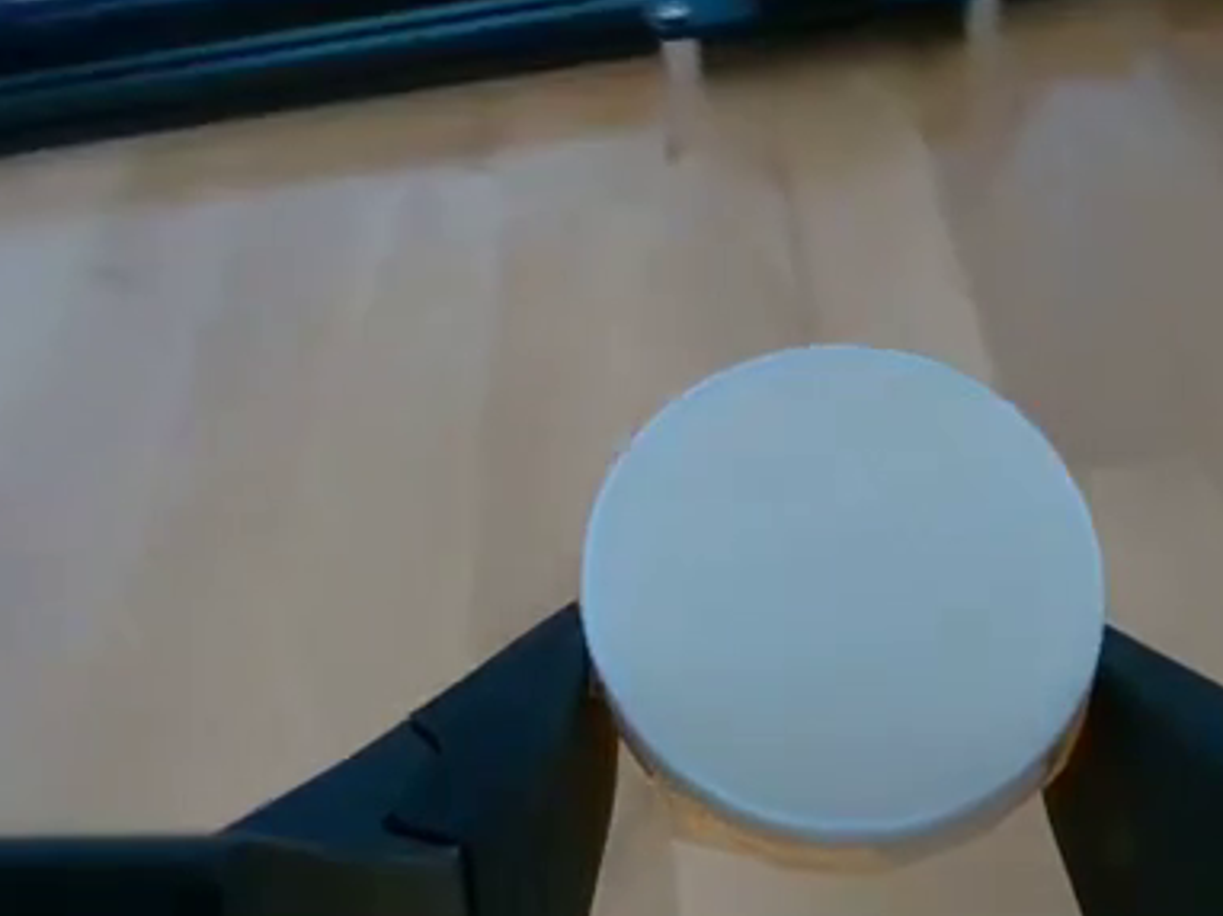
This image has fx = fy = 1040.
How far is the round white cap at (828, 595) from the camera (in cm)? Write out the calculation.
Real span ≈ 4.4 cm
Edge pixels: (584, 595), (1102, 595)
Apparent span = 1102 − 584 = 518 px
Distance from the camera = focal length × real span ÷ apparent span = 1040 × 4.4 ÷ 518 = 8.8 cm
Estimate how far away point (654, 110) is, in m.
0.364
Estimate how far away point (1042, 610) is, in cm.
8.6
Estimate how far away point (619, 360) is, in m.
0.299
